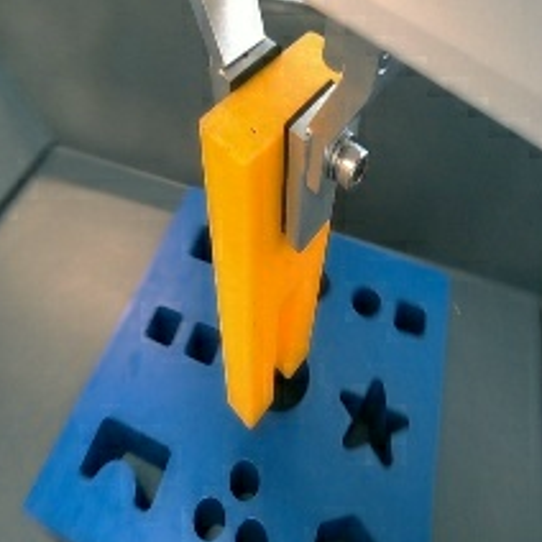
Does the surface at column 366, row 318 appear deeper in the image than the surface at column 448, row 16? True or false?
true
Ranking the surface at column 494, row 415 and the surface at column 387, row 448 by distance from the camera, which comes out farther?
That would be the surface at column 494, row 415.
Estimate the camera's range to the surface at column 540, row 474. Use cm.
It's about 29.5 centimeters away.
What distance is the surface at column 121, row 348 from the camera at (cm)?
Roughly 28.0 centimeters.
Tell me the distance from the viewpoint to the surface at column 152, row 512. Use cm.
Depth: 22.8 centimeters.
